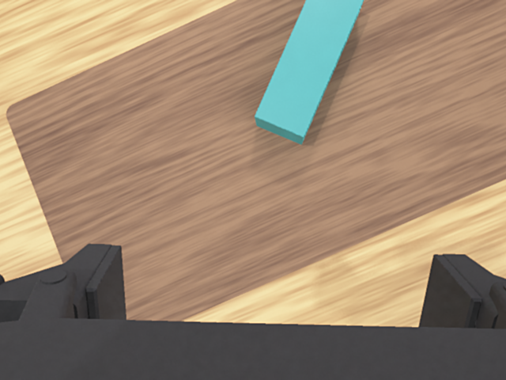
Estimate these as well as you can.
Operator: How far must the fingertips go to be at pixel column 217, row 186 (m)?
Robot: 0.296 metres.
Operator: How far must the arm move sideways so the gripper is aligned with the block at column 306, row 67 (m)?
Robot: Right by 0.046 metres.
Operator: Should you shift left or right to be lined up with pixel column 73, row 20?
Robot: Left.
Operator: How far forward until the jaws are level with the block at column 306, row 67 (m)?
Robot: 0.286 metres.
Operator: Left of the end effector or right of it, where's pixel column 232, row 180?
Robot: Left.
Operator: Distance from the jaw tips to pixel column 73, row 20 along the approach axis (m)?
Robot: 0.366 metres.
